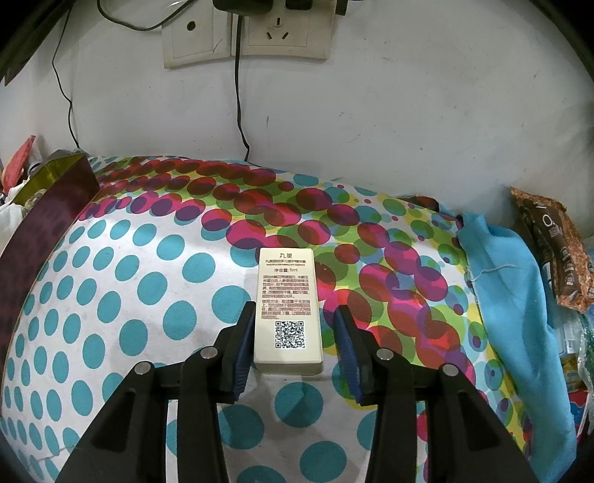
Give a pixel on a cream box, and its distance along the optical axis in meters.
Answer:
(287,307), 0.104 meters

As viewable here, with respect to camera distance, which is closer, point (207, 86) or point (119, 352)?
point (119, 352)

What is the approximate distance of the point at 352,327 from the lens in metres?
0.091

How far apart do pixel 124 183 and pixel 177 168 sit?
0.067 m

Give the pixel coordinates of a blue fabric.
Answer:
[520,296]

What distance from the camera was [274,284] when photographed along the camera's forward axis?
11.1cm

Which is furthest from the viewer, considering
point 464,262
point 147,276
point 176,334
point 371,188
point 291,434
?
point 371,188

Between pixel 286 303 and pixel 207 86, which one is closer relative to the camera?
pixel 286 303

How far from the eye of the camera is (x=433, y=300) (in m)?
0.132

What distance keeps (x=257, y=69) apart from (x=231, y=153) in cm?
8.6

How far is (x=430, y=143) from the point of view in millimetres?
139

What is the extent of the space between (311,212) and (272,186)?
0.046 m

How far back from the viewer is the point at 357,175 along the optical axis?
0.182 m

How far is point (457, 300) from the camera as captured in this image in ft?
0.431

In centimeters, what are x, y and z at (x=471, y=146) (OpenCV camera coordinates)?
(13.5, -8.2, 12.6)

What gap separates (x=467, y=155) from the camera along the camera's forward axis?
0.132 m

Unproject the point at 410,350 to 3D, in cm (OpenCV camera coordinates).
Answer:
(6.5, 5.6, 11.1)

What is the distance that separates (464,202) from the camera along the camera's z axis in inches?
6.41

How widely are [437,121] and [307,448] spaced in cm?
21.5
